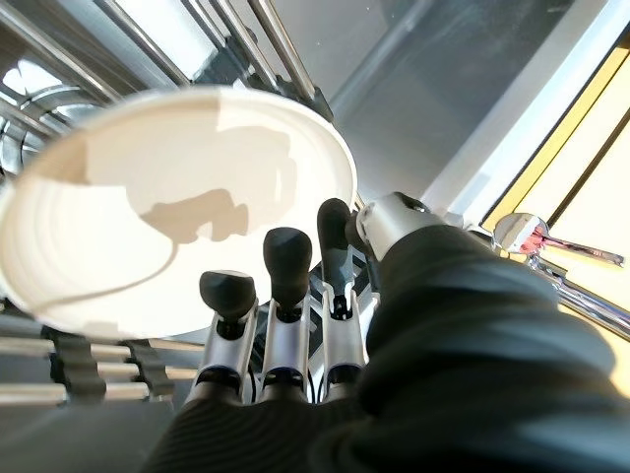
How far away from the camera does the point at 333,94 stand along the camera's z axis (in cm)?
46.0

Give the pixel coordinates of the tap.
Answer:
(536,237)

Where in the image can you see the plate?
(178, 207)

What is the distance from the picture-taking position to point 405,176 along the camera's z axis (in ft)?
1.203

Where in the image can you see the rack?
(59, 356)
